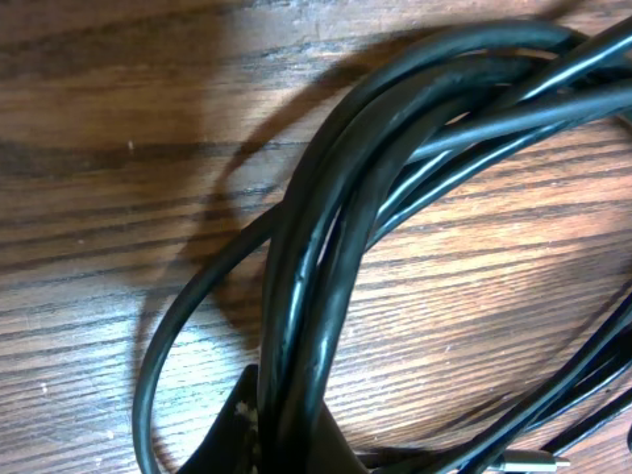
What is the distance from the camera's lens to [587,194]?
113mm

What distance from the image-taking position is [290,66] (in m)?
0.072

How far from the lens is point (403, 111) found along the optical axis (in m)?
0.072

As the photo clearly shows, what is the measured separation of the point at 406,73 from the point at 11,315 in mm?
86

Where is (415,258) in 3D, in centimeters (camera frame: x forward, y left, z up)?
(10.5, -2.4, -0.5)

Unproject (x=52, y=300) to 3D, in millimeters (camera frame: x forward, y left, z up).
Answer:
(79, 51, -12)

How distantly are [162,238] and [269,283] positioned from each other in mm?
22

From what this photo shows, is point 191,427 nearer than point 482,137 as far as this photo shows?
No

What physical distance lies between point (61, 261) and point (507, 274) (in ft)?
0.355

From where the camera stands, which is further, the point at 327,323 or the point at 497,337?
the point at 497,337

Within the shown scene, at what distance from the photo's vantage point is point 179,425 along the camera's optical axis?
0.109 metres

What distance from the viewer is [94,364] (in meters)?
0.090

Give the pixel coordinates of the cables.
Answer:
[315,250]

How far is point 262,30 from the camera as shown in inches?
2.66

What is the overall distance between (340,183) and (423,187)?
2.4 centimetres

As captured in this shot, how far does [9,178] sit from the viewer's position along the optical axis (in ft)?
0.216

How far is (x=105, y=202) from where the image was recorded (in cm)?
7.3
